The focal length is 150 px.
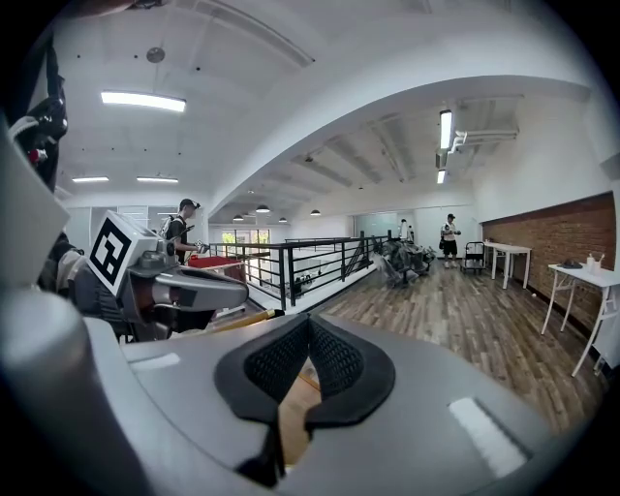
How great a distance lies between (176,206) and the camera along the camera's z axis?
3917 millimetres

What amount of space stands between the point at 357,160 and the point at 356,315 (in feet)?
14.688

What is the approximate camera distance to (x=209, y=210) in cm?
470.3

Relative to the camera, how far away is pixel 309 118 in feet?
4.313

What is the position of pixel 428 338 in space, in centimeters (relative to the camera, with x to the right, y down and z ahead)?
(123.1, 101.5, 110.6)

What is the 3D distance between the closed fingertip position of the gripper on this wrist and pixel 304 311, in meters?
2.085

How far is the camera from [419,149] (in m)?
3.058

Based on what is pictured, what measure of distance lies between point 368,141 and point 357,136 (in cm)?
39.6

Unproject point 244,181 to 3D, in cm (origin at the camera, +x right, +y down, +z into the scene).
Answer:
(-122.1, -110.8, 245.1)

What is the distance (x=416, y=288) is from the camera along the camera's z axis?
8.116ft

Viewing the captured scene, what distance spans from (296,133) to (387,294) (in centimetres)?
285.4

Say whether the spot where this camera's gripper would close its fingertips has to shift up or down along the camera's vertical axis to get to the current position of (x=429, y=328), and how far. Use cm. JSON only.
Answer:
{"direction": "down", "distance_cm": 94.9}

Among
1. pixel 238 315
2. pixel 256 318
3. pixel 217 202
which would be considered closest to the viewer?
pixel 256 318

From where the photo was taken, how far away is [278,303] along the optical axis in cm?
205.7

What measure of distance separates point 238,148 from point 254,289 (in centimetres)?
305.8

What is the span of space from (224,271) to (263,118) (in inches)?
103.74

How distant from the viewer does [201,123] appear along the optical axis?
7.270ft

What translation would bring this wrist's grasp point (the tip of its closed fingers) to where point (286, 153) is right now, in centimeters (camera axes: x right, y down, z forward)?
(-30.2, -116.5, 156.1)

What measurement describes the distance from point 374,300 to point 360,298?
233 mm

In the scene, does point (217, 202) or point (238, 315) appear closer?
point (238, 315)

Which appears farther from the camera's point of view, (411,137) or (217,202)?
(217,202)

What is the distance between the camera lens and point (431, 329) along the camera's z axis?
4.003 feet

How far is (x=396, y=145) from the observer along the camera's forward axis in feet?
10.279

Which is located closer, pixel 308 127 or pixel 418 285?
pixel 308 127

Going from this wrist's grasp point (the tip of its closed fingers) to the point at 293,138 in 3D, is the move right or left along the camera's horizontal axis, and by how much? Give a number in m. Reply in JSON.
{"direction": "left", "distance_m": 0.201}

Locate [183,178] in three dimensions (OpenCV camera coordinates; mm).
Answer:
(-4443, -2198, 3902)

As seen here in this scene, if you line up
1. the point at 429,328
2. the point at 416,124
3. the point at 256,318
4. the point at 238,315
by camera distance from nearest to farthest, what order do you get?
the point at 256,318 < the point at 429,328 < the point at 238,315 < the point at 416,124
